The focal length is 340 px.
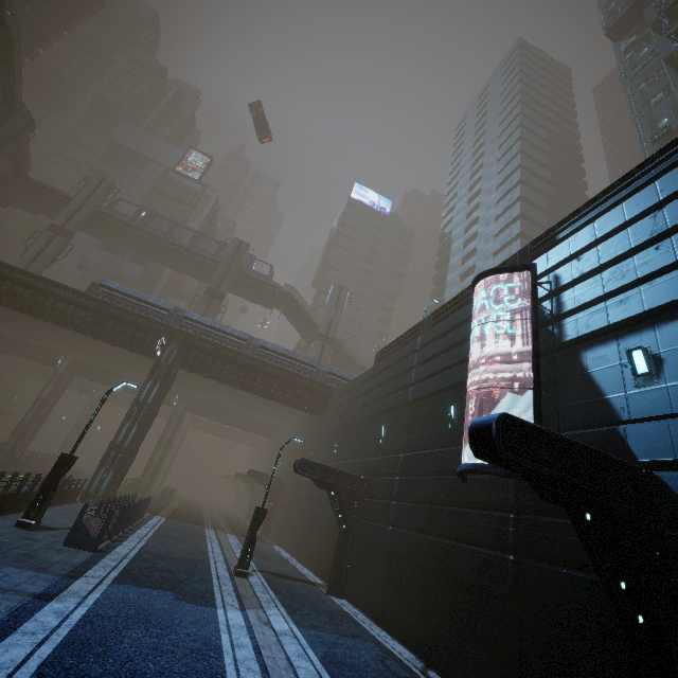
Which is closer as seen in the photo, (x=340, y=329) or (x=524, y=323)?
(x=524, y=323)

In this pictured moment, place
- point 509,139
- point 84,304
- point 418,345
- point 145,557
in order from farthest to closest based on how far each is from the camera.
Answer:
point 509,139
point 84,304
point 418,345
point 145,557

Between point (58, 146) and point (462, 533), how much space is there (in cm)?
9099

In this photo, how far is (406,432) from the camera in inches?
601

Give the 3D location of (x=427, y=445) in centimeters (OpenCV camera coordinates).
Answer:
(349, 420, 1338)

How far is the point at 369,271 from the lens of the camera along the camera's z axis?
2689 inches

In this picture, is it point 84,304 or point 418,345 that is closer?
point 418,345

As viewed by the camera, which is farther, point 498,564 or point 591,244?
point 591,244

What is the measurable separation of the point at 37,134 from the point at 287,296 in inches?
2559

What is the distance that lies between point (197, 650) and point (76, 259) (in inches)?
2264

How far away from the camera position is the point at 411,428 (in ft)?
49.1

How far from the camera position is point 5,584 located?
279 inches

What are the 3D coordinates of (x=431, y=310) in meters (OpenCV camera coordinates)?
(13.59, -4.11, 49.69)

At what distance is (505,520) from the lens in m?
8.62

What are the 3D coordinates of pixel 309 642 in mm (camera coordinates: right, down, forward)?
(-738, 7687, 8586)

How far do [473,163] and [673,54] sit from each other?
3208 cm

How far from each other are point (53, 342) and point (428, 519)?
43.5 metres

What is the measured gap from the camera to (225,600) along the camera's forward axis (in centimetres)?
1002

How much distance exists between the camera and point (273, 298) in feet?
149

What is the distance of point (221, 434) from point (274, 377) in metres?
35.4

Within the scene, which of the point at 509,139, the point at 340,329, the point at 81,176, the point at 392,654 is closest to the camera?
the point at 392,654

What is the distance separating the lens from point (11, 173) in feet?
121

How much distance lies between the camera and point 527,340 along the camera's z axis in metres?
10.3
